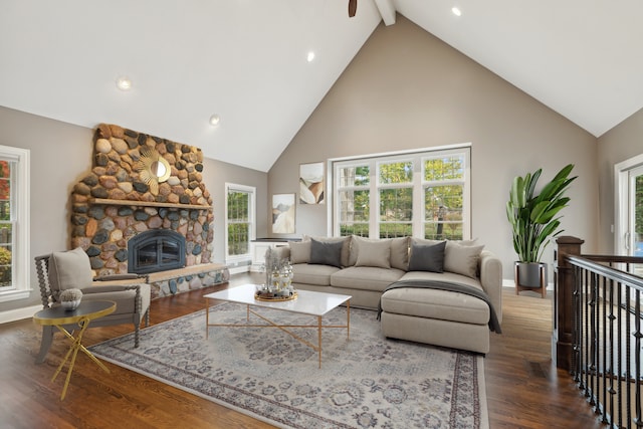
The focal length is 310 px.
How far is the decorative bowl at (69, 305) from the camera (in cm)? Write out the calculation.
Edge pixels: (60, 304), (80, 302)
Real span ≈ 15.2 cm
Span in pixels = √((80 - 60)² + (304 - 302)²) = 20 px
Depth = focal length · real span / span in pixels = 310 · 15.2 / 20 = 235.6 cm
